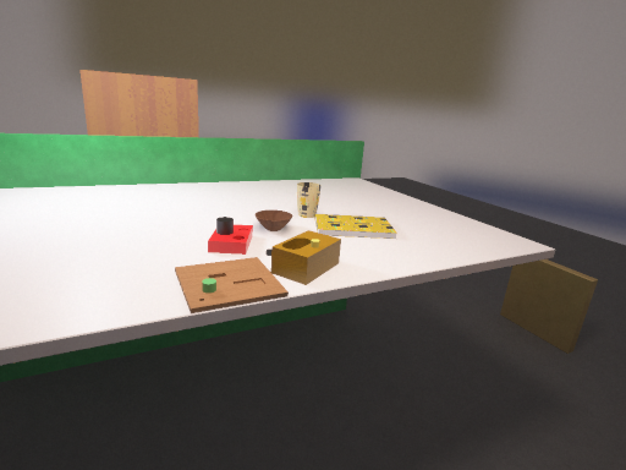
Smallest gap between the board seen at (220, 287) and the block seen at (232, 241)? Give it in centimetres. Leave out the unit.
4.8
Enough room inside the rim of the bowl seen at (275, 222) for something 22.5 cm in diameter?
No.
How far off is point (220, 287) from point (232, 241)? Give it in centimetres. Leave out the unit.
20.8
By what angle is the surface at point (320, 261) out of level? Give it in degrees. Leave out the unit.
90
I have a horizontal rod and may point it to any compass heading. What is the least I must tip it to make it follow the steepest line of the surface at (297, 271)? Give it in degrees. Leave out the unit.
90
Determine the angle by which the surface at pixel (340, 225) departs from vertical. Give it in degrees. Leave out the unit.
88
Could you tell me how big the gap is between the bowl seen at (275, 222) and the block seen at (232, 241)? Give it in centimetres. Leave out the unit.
3.6
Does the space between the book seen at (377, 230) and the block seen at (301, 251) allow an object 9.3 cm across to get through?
Yes.
